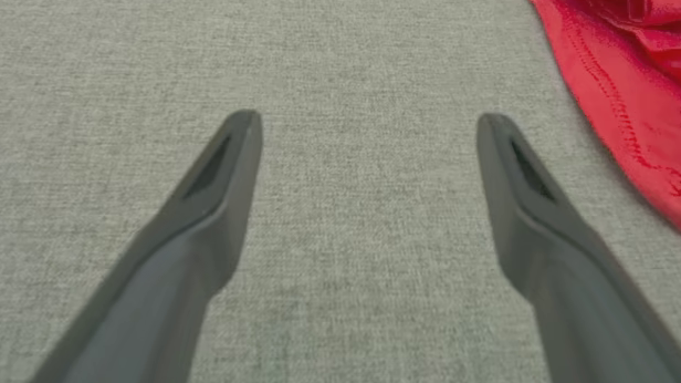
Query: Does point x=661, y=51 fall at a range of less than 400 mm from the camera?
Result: Yep
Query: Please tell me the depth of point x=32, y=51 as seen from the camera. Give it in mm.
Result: Roughly 200 mm.
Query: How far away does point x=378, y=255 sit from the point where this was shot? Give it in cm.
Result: About 16.2 cm.
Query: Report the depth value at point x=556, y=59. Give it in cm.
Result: About 22.0 cm from the camera.
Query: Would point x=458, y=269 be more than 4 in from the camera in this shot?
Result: Yep
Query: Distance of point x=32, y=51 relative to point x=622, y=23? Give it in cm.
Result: Looks like 24.6 cm.
